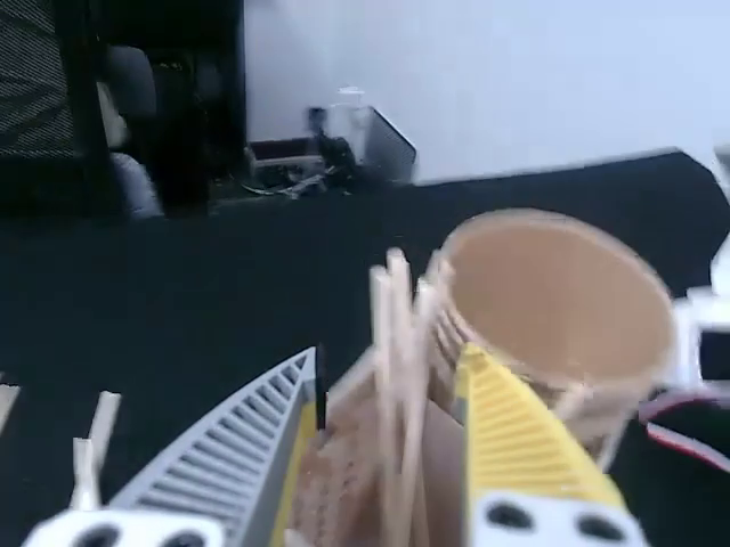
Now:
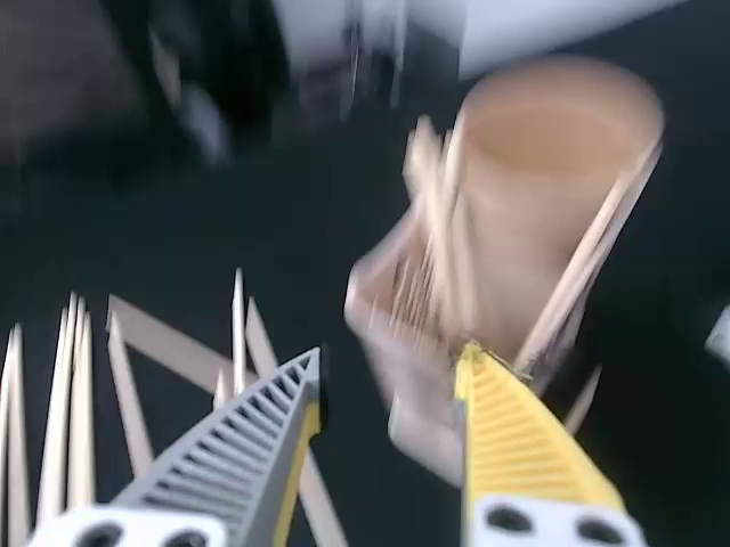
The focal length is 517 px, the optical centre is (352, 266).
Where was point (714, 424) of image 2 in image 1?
out of view
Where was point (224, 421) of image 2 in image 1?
on the gripper
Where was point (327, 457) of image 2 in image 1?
out of view
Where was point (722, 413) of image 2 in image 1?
out of view
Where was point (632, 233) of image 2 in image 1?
hidden
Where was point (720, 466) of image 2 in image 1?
out of view
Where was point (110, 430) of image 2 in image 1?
out of view
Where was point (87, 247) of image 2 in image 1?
out of view
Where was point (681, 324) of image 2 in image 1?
out of view
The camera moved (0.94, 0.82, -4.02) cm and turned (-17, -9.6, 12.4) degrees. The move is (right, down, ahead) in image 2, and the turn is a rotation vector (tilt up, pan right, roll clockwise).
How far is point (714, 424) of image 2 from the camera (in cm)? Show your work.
In image 1: out of view, so can't triangulate
Depth by eye ≈ 30.0 cm
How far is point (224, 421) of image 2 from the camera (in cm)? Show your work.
In image 1: it moves with the camera, so can't triangulate
Depth by eye ≈ 10.0 cm
